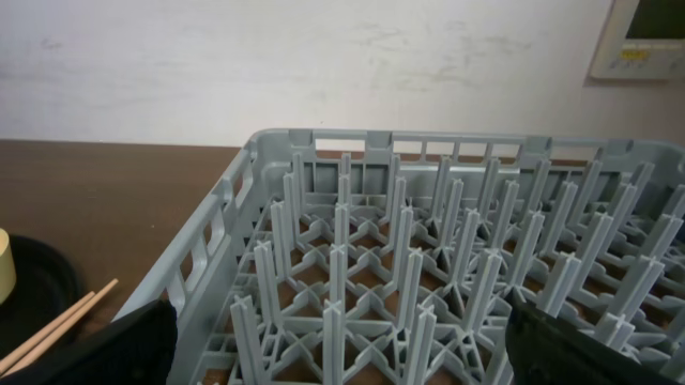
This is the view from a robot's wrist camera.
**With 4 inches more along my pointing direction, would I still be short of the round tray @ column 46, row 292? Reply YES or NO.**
YES

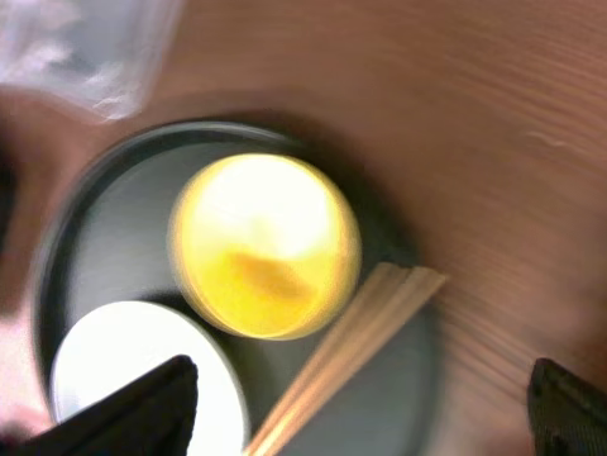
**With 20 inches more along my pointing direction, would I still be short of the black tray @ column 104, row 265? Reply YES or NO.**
NO

